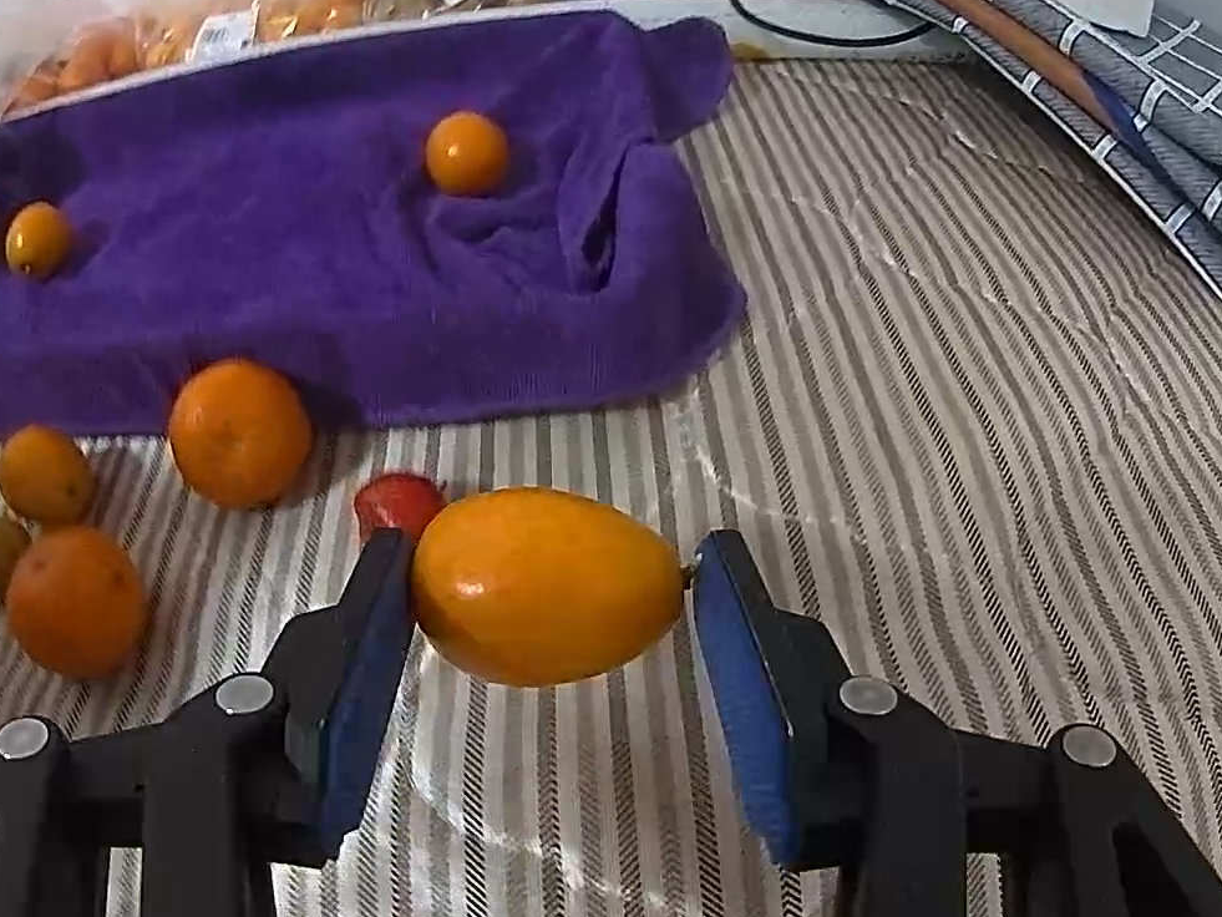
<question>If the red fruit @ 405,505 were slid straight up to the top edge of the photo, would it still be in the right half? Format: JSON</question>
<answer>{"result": "no"}</answer>
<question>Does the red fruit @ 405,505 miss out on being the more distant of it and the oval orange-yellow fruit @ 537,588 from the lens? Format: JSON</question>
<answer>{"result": "no"}</answer>
